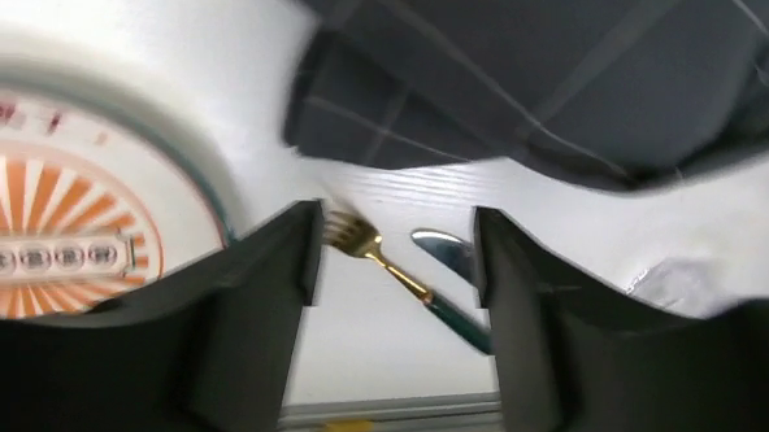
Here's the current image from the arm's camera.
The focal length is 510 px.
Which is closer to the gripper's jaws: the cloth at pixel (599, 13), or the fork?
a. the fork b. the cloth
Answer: b.
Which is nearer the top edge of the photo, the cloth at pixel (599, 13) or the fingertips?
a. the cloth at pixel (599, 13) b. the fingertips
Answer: a.
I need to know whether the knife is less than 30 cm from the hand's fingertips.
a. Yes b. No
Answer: a.
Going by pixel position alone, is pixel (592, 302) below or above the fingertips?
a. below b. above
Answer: a.
